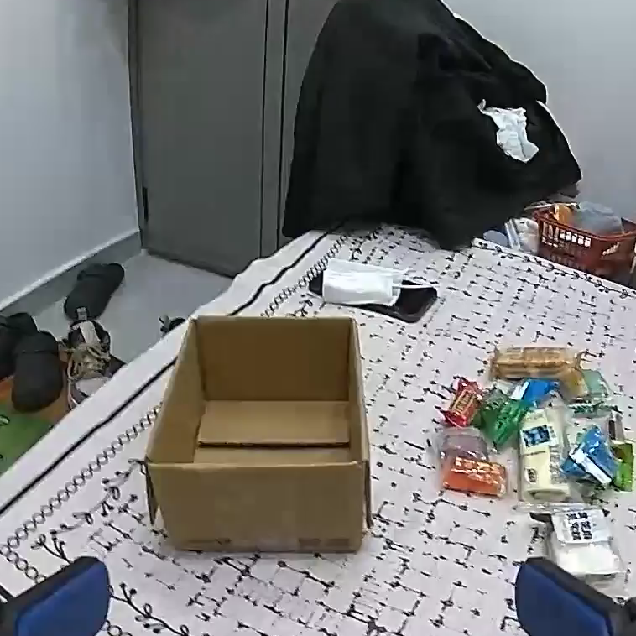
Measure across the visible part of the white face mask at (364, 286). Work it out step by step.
True span ~ 9.2 cm
Edge pixels: (323, 279), (399, 292)
Span in the image = sqrt((399 - 323)**2 + (292 - 279)**2) = 77 px
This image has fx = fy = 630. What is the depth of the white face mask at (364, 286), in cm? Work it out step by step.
Distance = focal length * true span / span in the image = 630 * 9.2 / 77 = 75.3 cm
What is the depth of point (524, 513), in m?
0.497
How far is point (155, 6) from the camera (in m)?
1.389
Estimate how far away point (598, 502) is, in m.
0.501
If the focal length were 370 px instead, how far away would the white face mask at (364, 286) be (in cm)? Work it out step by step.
Distance = focal length * true span / span in the image = 370 * 9.2 / 77 = 44.2 cm
